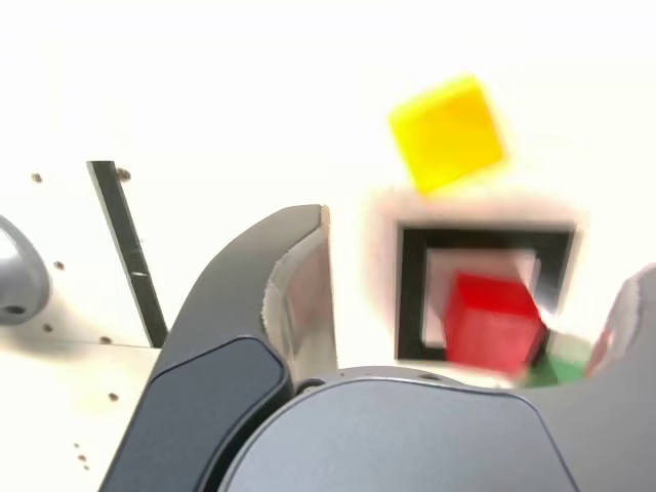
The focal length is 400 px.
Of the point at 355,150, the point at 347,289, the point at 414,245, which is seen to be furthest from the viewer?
the point at 347,289

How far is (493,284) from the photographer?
0.769ft

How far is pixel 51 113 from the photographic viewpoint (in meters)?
0.24

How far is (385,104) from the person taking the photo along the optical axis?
206 mm

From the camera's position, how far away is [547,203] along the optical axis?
21.7 cm

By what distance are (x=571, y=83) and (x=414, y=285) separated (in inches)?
5.32

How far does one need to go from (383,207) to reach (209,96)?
11.5 cm

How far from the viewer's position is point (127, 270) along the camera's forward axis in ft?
0.93

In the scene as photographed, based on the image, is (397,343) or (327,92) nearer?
(327,92)

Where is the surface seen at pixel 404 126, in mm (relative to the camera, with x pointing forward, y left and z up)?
(172, -34, 52)

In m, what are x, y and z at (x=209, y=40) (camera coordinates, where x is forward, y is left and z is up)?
(0.205, 0.060, 0.106)

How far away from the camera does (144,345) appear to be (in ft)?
1.04

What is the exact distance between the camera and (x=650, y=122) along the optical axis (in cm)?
19.2

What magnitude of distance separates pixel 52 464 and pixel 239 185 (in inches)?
15.97

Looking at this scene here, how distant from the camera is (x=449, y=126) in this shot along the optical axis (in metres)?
0.17

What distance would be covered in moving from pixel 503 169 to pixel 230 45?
15.7 cm

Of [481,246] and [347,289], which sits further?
[347,289]

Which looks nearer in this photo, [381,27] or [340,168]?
[381,27]

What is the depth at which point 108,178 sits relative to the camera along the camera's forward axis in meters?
0.25

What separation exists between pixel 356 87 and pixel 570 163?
0.12 meters

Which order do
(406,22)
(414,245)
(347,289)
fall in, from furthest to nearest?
(347,289) → (414,245) → (406,22)

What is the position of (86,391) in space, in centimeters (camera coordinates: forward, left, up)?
(35.6, 21.4, -13.0)

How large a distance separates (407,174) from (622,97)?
0.11m
